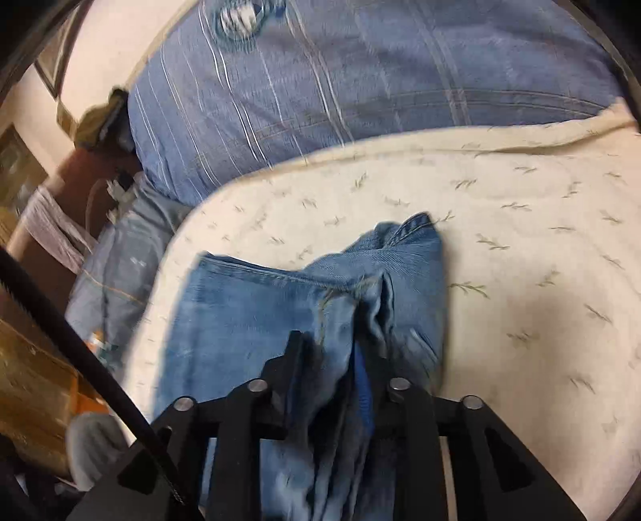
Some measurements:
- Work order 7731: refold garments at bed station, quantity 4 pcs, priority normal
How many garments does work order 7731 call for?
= 4 pcs
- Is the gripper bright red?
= No, it's black
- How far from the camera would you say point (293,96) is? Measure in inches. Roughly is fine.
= 11
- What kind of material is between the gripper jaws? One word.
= Denim
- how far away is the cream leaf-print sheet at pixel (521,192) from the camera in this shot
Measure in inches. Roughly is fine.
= 6
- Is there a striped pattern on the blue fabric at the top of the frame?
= Yes, light stripes
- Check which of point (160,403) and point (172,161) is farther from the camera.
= point (172,161)
